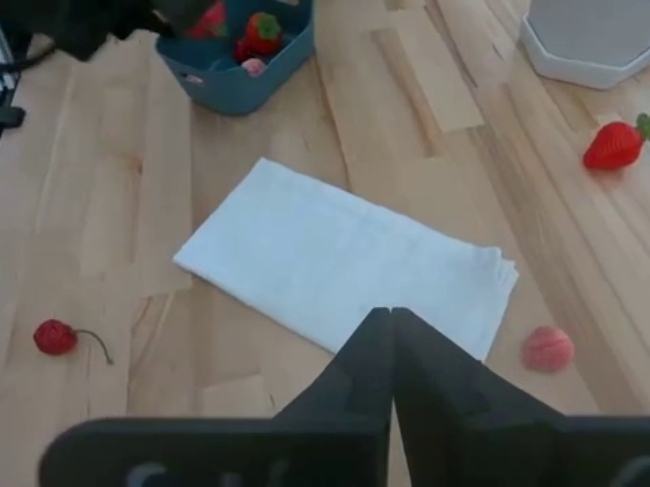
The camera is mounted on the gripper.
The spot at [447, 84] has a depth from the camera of 43.0cm.
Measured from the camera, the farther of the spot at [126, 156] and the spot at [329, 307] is the spot at [126, 156].
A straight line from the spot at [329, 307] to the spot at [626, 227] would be 23.4cm long.
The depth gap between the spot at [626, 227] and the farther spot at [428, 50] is 14.1cm.
